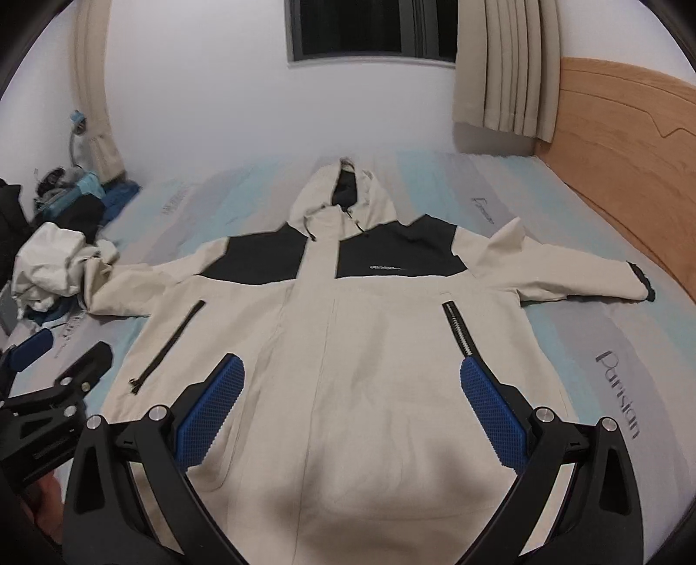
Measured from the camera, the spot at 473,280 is 14.5 in away.
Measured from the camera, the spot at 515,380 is 9.4 in away.
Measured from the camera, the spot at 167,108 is 29.6 in away.
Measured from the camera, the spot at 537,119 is 29.1 in away.
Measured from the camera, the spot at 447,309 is 13.3 in away.
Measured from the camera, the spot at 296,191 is 28.9 in away.
